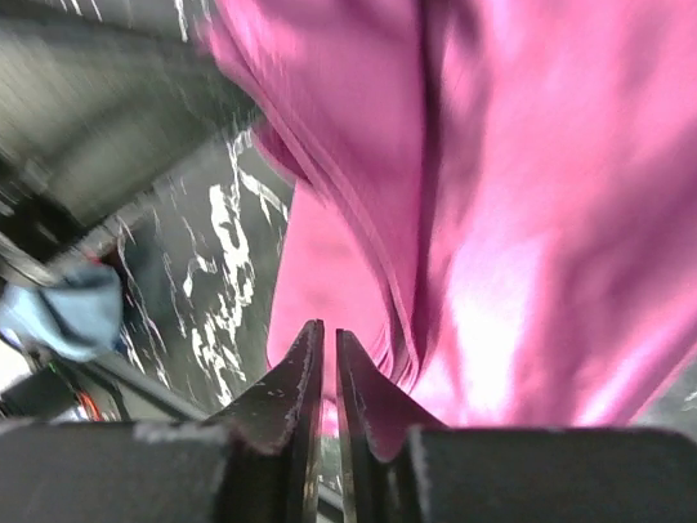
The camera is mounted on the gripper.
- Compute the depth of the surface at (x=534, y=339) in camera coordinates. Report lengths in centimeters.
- The camera is 20 centimeters from the surface at (x=534, y=339).
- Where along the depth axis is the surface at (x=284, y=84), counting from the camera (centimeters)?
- 13 centimeters.
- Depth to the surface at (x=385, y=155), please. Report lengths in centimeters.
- That's 16 centimeters.
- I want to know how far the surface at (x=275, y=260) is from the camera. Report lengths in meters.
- About 0.27 meters.
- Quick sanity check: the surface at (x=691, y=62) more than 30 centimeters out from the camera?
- Nope
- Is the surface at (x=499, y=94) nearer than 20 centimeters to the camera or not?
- Yep
